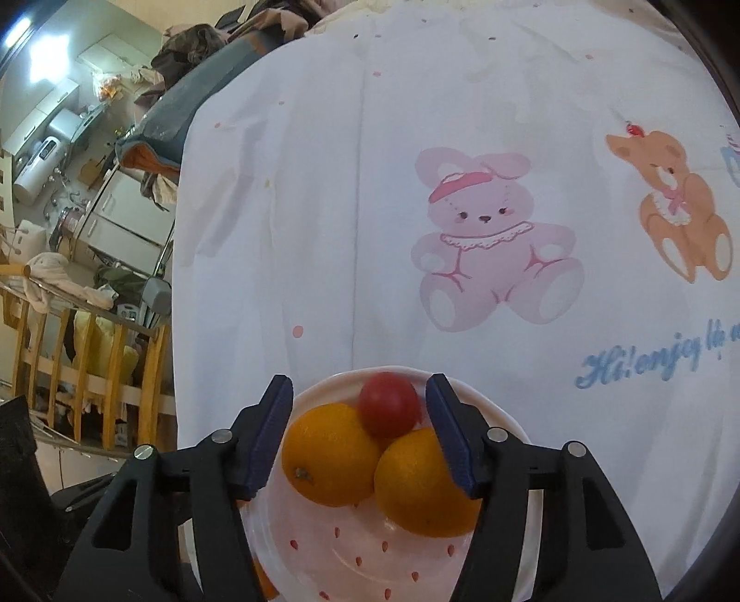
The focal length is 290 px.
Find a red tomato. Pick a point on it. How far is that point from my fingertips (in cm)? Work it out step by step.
Where the fingertips would meet: pixel (361, 387), depth ≈ 12.9 cm
Red tomato: pixel (389, 410), depth ≈ 13.3 cm
Forward = object depth - fingertip depth = 13.3 - 12.9 = 0.4 cm
Right of the fingertips ≈ 1.4 cm
Down from the fingertips ≈ 1.4 cm
Straight-line distance = sqrt(forward^2 + right^2 + down^2) = sqrt(0.4^2 + 1.4^2 + 1.4^2) = 2.0 cm
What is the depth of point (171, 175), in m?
0.33
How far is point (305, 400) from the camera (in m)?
0.18
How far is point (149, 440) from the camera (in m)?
0.98
